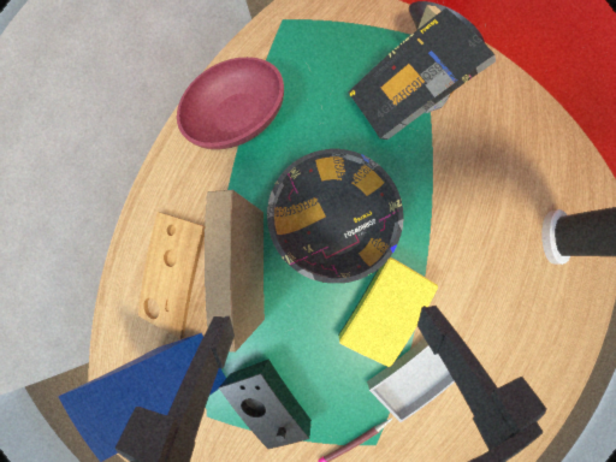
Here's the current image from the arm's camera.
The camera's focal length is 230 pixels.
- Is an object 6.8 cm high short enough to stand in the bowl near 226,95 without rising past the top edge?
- no
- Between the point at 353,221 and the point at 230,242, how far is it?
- 13.9 cm
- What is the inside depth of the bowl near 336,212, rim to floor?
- 4.7 cm
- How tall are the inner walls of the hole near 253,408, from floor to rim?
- 1.6 cm
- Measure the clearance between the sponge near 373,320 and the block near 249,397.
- 8.8 cm
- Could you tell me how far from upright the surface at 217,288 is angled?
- 90 deg
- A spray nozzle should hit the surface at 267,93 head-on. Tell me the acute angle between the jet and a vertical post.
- 33 deg
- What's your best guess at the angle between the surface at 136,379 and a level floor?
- 63 deg
